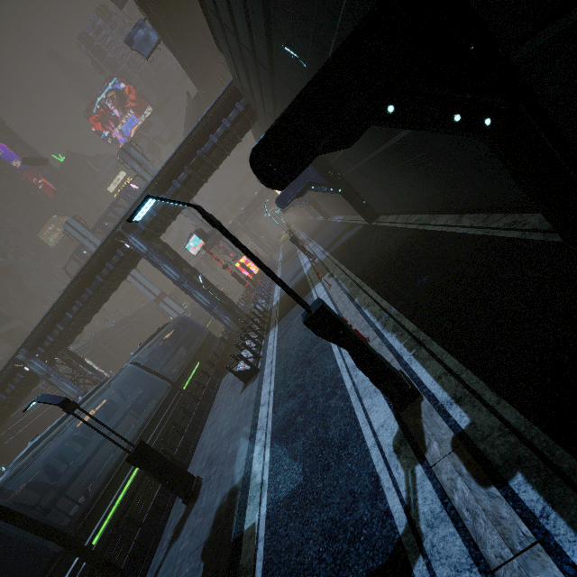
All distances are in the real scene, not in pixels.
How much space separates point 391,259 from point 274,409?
671 cm

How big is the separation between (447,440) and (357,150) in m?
10.3

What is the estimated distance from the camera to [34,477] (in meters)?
14.7

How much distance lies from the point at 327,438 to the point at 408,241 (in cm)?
753

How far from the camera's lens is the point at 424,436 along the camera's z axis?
454cm

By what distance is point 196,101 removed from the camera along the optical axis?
4144cm

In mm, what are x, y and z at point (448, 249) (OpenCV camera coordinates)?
(4464, -1094, 8047)

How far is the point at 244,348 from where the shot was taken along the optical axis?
14430mm

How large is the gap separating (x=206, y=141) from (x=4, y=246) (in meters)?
76.3

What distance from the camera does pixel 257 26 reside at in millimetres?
9453

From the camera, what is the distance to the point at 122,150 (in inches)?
1614

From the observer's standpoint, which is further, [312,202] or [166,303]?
[166,303]

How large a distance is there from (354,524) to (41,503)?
41.6 ft

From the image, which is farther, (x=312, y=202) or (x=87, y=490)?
(x=312, y=202)

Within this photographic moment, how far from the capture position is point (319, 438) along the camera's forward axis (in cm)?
653

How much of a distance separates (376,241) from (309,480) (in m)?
10.6

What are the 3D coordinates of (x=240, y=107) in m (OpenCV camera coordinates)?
(-3.18, -11.93, 19.05)

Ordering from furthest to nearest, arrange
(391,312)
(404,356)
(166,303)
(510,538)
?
(166,303)
(391,312)
(404,356)
(510,538)

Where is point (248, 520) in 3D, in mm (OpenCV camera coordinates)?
(-892, 5161, 6414)

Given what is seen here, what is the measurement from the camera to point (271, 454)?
757 centimetres

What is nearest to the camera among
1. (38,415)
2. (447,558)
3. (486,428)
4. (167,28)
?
(447,558)

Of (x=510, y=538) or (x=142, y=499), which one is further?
(x=142, y=499)

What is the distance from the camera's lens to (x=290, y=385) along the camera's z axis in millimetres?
9664
